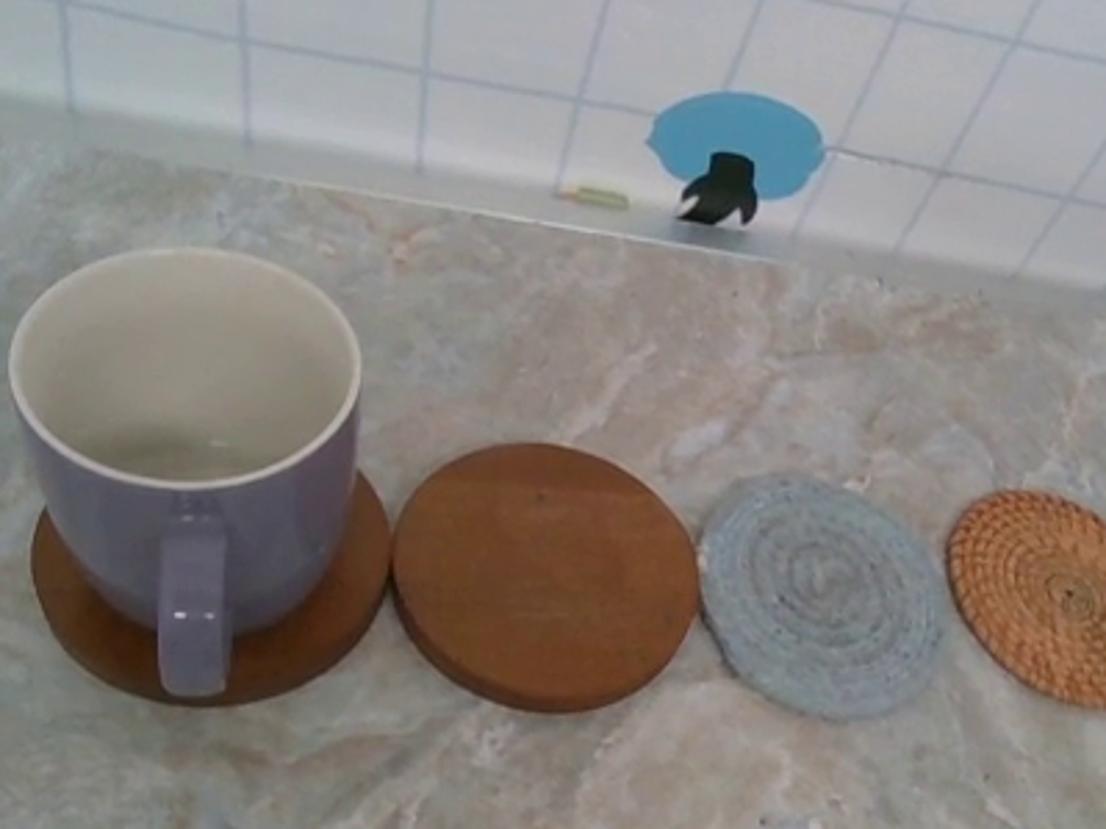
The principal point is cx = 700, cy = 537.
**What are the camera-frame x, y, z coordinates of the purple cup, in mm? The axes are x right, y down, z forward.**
-161, -49, 337

